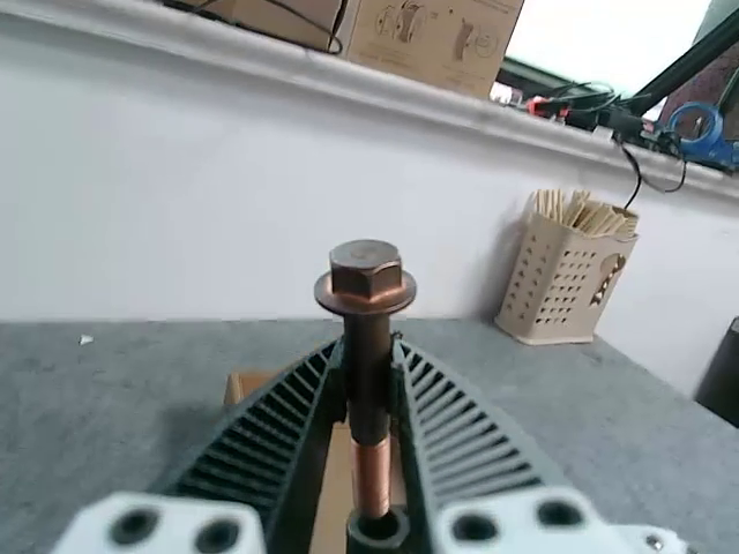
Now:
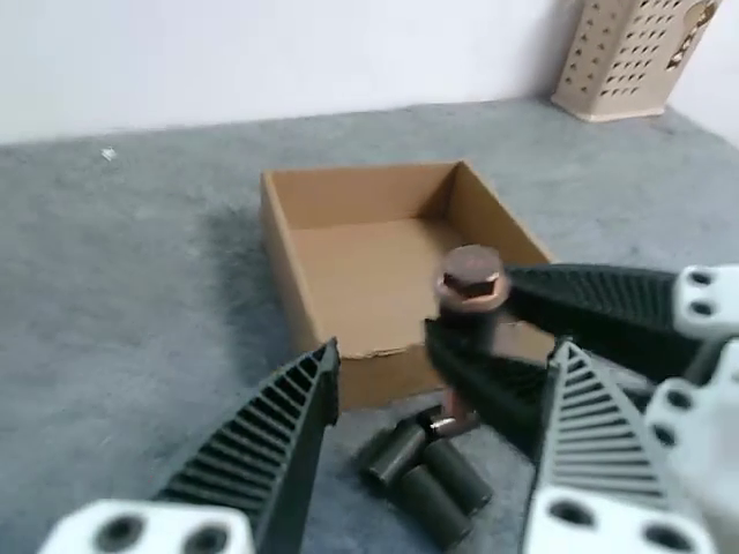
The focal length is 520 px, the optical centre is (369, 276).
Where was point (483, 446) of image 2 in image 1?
out of view
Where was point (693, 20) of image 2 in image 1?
[608, 268]
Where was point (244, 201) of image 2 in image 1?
[206, 401]
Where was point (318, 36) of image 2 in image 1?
[295, 255]
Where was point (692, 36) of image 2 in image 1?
[609, 279]
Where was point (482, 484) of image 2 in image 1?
out of view
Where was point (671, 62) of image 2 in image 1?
[593, 299]
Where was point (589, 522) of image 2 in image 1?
on the gripper
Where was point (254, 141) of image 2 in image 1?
[225, 338]
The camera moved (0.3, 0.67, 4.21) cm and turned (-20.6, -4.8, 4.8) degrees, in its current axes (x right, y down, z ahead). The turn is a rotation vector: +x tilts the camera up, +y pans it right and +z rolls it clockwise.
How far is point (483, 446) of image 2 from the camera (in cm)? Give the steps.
Match in image 1: out of view, so can't triangulate
Estimated depth ≈ 27.1 cm
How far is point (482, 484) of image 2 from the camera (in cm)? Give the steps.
Match in image 1: out of view, so can't triangulate
Estimated depth ≈ 24.5 cm
